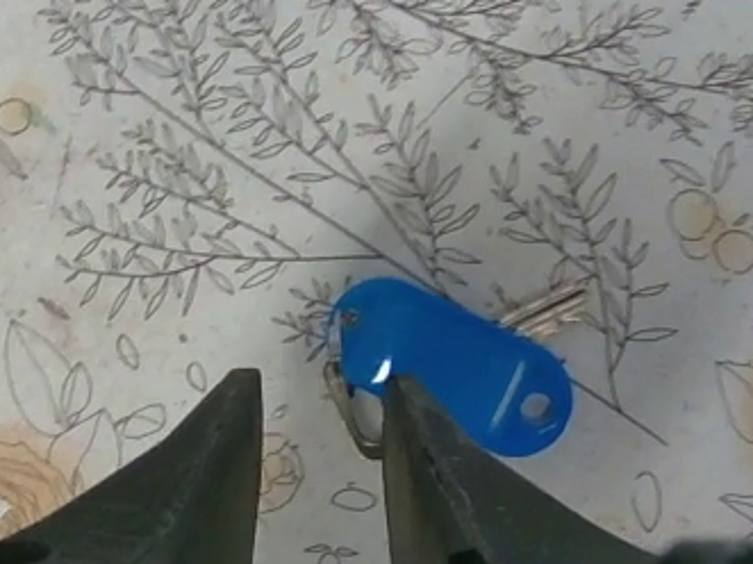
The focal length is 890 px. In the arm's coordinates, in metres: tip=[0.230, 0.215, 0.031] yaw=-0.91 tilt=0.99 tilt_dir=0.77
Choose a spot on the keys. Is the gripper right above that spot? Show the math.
Keys: pixel (465, 376)
Spot straight below the gripper: (341, 394)
Gap right in the image ≈ 0.024 m
Gap up in the image ≈ 0.003 m
Image right, in the arm's axes = (cos(yaw), sin(yaw)) = (cos(-0.91), sin(-0.91)) = (0.614, -0.790)
Image up, in the arm's axes = (-sin(yaw), cos(yaw)) = (0.790, 0.614)
Move = gap right * image right + gap up * image up = 0.024 * (0.614, -0.790) + 0.003 * (0.790, 0.614) = (0.017, -0.017) m
Target = tip + move = (0.230, 0.215) + (0.017, -0.017) = (0.247, 0.198) m
Length of the move = sqrt(0.017^2 + (-0.017)^2) = 0.024 m
Lined up (within 0.02 m)? 0.024 >= 0.02, so no
